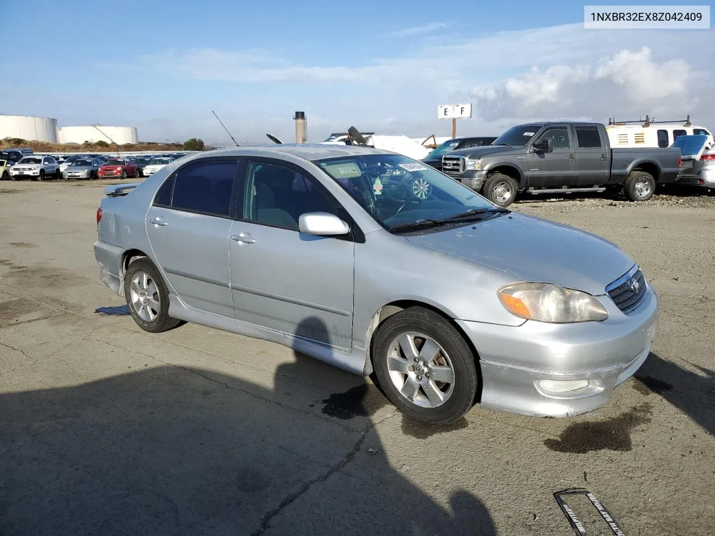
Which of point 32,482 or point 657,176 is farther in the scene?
point 657,176

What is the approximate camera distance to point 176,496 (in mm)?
2869

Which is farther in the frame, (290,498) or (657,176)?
(657,176)

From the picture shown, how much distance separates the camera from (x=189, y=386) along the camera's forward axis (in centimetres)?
415

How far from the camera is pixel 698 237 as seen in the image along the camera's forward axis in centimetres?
941

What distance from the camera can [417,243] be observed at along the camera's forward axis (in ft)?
11.8

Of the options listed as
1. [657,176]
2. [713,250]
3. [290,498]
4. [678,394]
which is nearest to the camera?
[290,498]

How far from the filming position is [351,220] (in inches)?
151

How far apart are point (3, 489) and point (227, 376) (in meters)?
1.63

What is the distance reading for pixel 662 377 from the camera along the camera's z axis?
413 centimetres

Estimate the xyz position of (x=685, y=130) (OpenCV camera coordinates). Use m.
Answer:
(10.39, -4.34, 18.31)

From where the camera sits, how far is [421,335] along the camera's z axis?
346 centimetres

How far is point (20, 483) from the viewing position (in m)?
2.99

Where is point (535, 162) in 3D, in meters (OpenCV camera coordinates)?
(4.16, -2.46, 13.53)

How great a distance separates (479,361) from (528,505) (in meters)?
0.81

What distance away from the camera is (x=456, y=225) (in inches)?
158

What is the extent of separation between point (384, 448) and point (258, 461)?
0.71 meters

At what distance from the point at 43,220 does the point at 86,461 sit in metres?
12.5

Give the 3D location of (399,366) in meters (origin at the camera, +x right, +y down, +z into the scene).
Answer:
(0.26, 0.62, 3.62)

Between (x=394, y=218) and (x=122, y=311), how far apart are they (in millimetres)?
3505

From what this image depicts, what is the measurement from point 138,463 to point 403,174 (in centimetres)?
279

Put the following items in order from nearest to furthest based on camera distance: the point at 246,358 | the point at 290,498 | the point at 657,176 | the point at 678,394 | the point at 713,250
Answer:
the point at 290,498, the point at 678,394, the point at 246,358, the point at 713,250, the point at 657,176

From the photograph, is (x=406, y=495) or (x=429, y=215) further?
(x=429, y=215)
